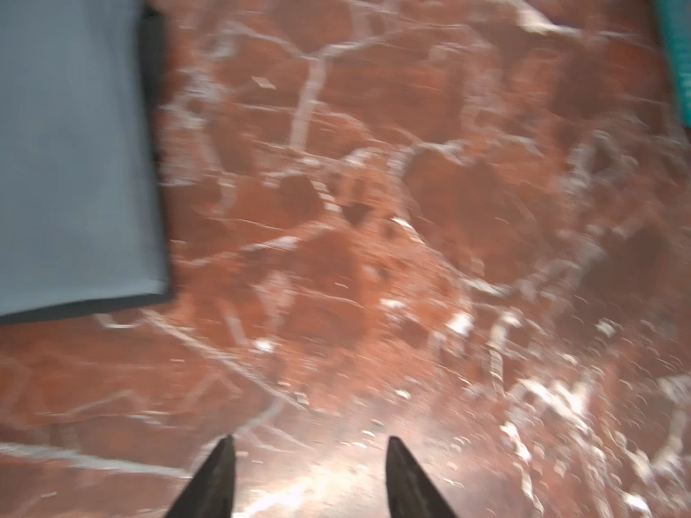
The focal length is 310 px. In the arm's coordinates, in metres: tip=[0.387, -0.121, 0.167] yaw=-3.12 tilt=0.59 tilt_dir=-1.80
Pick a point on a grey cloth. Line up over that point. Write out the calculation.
Grey cloth: at (10, 206)
Spot straight below the gripper: (273, 368)
Offset right in the image ≈ -0.159 m
Offset up in the image ≈ 0.100 m
Image right, in the arm's axes = (cos(yaw), sin(yaw)) = (cos(-3.12), sin(-3.12)) = (-1.000, -0.022)
Image up, in the arm's axes = (-sin(yaw), cos(yaw)) = (0.022, -1.000)
Move = offset right · image right + offset up · image up = -0.159 · (-1.000, -0.022) + 0.100 · (0.022, -1.000) = (0.161, -0.097) m
Target = tip + move = (0.387, -0.121) + (0.161, -0.097) = (0.548, -0.218) m
Length of the move = √(0.161² + (-0.097)²) = 0.188 m
Lined up before moving (within 0.02 m)? 0.188 ≥ 0.02, so no
